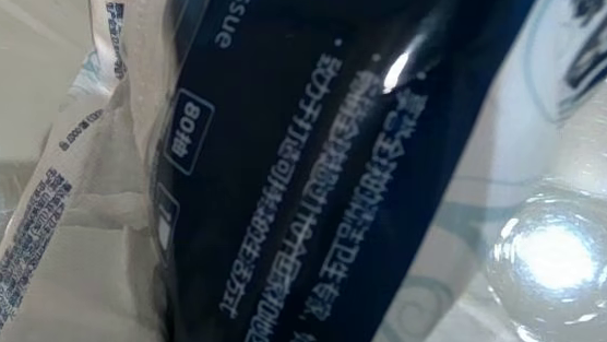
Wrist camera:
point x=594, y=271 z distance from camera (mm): 180
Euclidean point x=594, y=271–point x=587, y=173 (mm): 23
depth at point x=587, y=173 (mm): 181
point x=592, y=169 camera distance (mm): 181
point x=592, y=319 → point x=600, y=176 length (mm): 33
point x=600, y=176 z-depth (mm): 181
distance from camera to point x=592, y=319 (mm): 179
